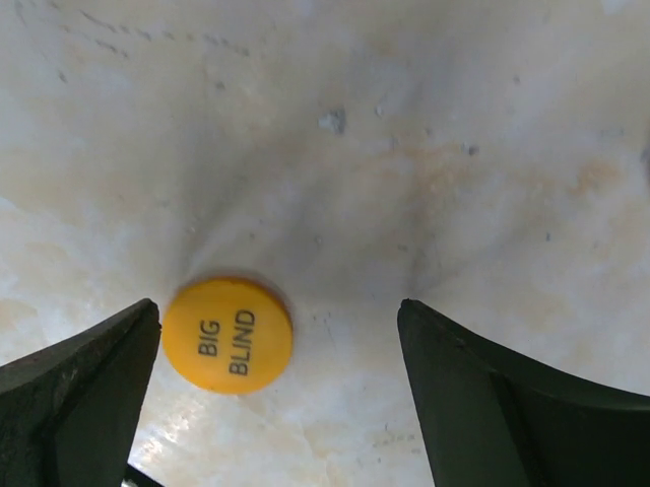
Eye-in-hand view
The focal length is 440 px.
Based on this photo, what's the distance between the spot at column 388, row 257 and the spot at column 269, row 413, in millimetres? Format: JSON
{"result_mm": 81}
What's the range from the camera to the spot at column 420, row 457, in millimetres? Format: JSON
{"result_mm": 185}
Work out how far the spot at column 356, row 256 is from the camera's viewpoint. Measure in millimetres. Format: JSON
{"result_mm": 151}
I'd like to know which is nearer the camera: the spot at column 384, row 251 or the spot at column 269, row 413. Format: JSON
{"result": "spot at column 384, row 251"}
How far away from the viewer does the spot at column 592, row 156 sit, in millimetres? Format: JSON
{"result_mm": 142}
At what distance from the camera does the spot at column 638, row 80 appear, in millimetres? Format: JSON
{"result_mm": 134}
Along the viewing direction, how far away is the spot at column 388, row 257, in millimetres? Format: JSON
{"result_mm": 152}
